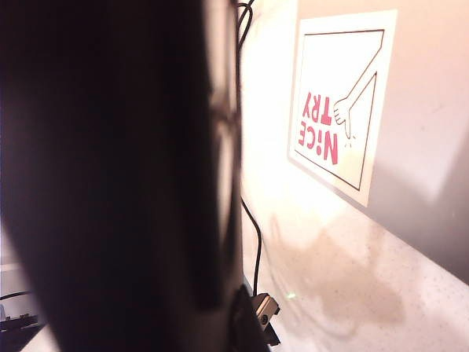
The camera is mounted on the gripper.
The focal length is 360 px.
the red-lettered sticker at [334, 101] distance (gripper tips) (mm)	134
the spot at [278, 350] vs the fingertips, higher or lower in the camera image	lower
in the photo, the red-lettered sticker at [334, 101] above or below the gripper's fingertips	above
